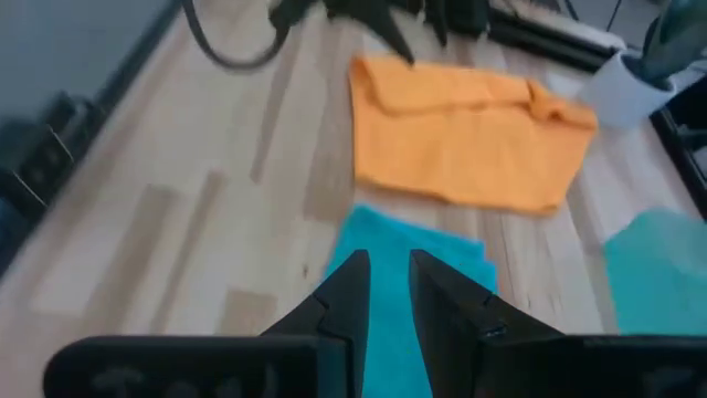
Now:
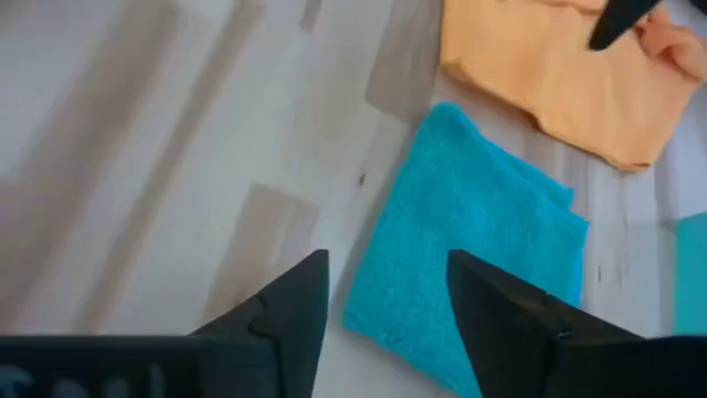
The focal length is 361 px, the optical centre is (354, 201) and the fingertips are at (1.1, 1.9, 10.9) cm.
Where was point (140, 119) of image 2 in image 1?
[155, 261]
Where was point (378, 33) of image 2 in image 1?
[306, 171]
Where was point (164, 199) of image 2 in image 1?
[173, 309]
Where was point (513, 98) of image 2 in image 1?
[416, 188]
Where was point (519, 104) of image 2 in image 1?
[423, 190]
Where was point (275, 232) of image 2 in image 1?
[248, 320]
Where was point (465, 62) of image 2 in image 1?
[372, 173]
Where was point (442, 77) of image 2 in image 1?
[359, 187]
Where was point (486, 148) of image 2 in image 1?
[399, 228]
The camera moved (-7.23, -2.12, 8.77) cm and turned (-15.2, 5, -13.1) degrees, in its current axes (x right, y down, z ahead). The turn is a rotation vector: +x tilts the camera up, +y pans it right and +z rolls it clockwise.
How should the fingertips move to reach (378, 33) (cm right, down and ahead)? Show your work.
In image 1: (306, 171)
Lens distortion: small
Without the rotation = (306, 171) rotated by (15.2, -5, 13.1) degrees = (290, 54)
Disparity in x = 290 - 378 = -88 px
Pixels from centre = 290 - 354 = -64 px
Depth = (focal length * move right - pixels from centre * move ahead) / disparity = (361 * (-7.23) - (-64) * 8.77) / (-88) = (-2610.03 - (-561.28)) / (-88) = -2048.75 / (-88) = 23.3 cm
Right of the camera = (x - centre x) * depth / focal length = (378 - 354) * 23.3 / 361 = 1.5 cm
Down from the camera = (y - centre y) * depth / focal length = (33 - 201) * 23.3 / 361 = -10.8 cm
Offset = (right, down, depth) - fingertips = (1.5, -10.8, 23.3) - (1.1, 1.9, 10.9) = (0.4, -12.7, 12.4) cm
Between the fingers? no
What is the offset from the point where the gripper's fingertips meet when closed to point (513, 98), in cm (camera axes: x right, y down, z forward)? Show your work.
In image 1: (416, 188)
Lens distortion: small
Without the rotation = (416, 188) rotated by (15.2, -5, 13.1) degrees = (398, 102)
Disparity in x = 398 - 513 = -115 px
Pixels from centre = 398 - 354 = 44 px
Depth = (focal length * move right - pixels from centre * move ahead) / disparity = (361 * (-7.23) - 44 * 8.77) / (-115) = (-2610.03 - 385.88) / (-115) = -2995.91 / (-115) = 26.1 cm
Right of the camera = (x - centre x) * depth / focal length = (513 - 354) * 26.1 / 361 = 11.5 cm
Down from the camera = (y - centre y) * depth / focal length = (98 - 201) * 26.1 / 361 = -7.4 cm
Offset = (right, down, depth) - fingertips = (11.5, -7.4, 26.1) - (1.1, 1.9, 10.9) = (10.4, -9.3, 15.2) cm
Between the fingers? no
